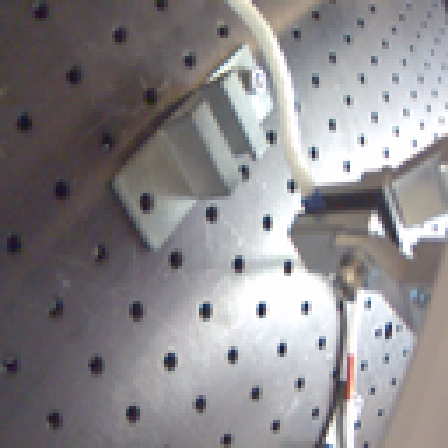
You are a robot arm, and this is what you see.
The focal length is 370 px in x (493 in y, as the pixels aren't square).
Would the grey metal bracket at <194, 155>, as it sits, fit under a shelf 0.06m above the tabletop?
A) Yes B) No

A

